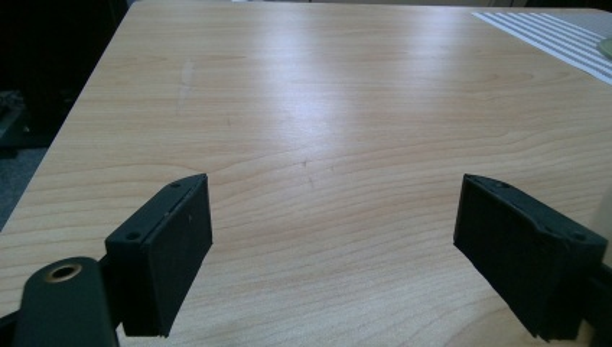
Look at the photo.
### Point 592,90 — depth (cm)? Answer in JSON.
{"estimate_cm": 31.0}

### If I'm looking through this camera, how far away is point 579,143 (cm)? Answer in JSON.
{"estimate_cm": 23.6}

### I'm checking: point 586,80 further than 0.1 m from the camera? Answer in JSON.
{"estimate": true}

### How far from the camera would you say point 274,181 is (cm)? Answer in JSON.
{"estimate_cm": 18.2}

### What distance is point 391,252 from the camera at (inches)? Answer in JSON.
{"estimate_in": 6.0}

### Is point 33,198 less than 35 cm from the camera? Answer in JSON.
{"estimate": true}

